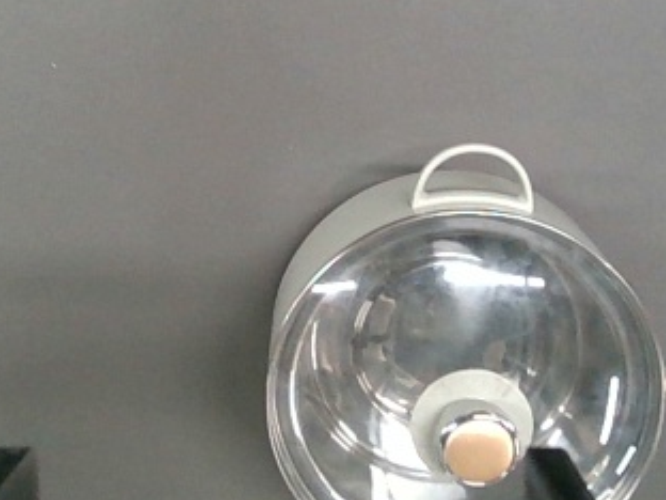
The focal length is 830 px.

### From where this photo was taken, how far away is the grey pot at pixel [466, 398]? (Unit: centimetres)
Roughly 46.5 centimetres.

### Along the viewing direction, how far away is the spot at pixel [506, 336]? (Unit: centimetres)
Roughly 61.1 centimetres.

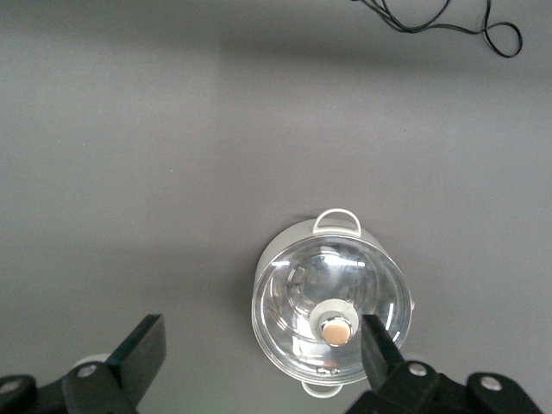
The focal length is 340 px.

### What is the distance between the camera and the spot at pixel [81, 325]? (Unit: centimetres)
Roughly 64.6 centimetres.

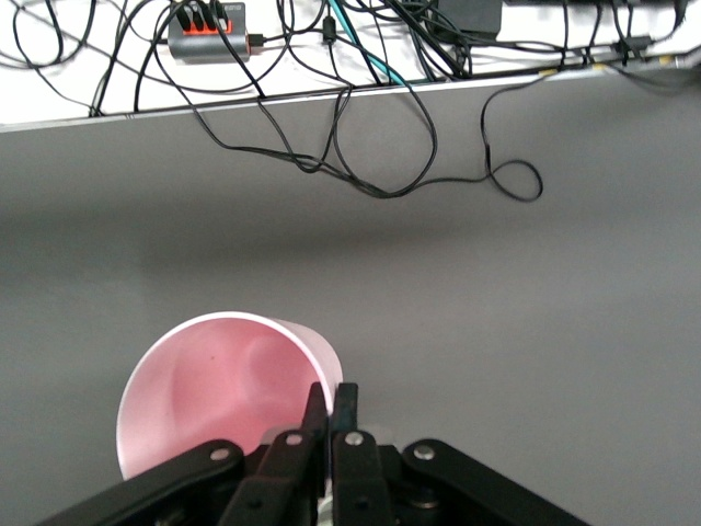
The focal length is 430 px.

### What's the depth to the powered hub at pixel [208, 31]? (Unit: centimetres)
Roughly 51.5 centimetres.

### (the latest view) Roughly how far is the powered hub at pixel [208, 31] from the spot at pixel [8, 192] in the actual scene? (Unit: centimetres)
Roughly 31.2 centimetres.

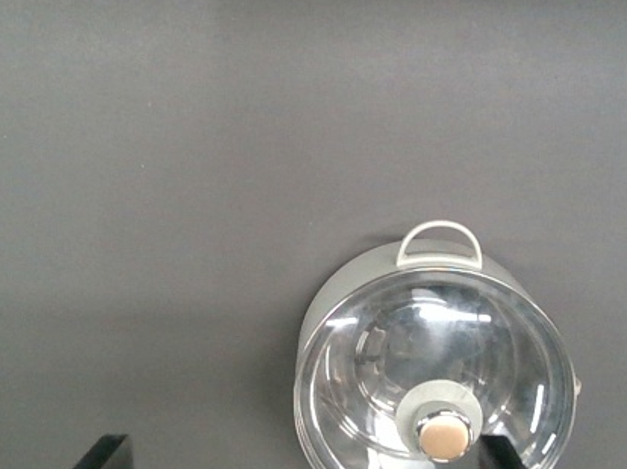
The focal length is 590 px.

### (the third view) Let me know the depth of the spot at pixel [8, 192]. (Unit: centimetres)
Roughly 50.9 centimetres.

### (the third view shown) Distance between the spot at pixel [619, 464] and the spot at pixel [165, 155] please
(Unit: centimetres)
Roughly 70.7 centimetres.

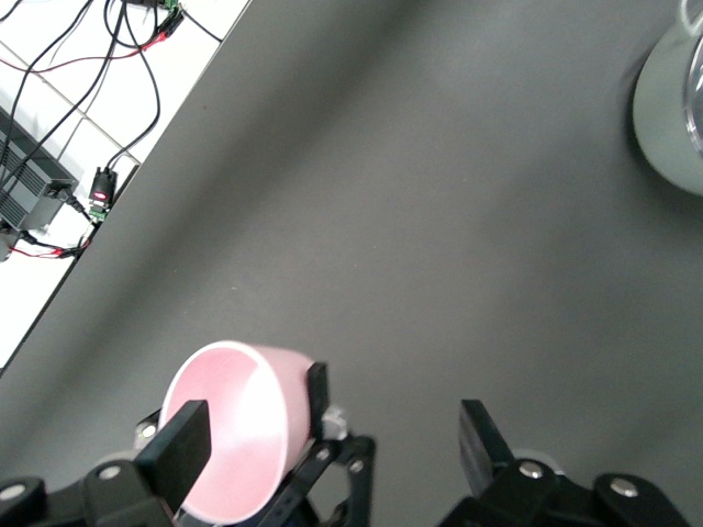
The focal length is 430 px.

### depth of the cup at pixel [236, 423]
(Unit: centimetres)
Roughly 26.4 centimetres.

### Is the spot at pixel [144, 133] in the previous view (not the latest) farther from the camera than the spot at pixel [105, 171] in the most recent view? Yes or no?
No.

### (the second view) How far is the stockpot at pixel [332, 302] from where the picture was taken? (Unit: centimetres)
Roughly 46.3 centimetres.

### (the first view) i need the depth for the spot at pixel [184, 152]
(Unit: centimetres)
Roughly 60.0 centimetres.

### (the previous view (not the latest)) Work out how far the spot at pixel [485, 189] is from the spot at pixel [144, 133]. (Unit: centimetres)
Roughly 35.0 centimetres.

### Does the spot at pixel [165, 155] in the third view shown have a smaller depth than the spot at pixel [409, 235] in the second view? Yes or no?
Yes.

